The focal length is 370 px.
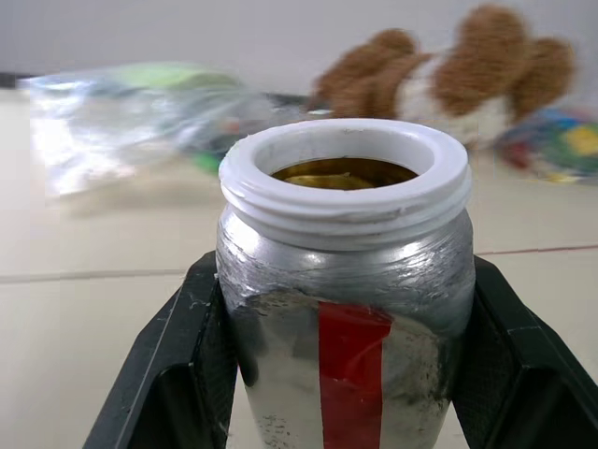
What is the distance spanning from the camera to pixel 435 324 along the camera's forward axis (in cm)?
6.1

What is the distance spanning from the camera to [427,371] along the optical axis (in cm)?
6.5

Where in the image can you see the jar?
[346, 281]

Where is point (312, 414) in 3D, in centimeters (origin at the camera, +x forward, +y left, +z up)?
(7.1, -0.3, -3.7)

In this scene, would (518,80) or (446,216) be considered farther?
(518,80)

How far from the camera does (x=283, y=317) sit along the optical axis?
0.06 metres

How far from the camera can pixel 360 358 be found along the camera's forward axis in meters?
0.06

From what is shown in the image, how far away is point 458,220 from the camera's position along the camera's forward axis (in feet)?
0.20

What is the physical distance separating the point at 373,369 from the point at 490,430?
2.3 centimetres

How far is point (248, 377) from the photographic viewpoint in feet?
0.25

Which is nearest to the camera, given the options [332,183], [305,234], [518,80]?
[305,234]

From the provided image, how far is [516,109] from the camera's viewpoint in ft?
1.03

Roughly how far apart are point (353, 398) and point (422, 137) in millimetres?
49

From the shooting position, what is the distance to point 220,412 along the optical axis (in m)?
0.07

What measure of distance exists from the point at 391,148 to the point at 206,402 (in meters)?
0.06

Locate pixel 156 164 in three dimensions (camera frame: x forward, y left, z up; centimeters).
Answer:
(29.7, 11.5, 4.9)

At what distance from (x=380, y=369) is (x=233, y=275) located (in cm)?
3.0

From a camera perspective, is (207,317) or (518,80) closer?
(207,317)
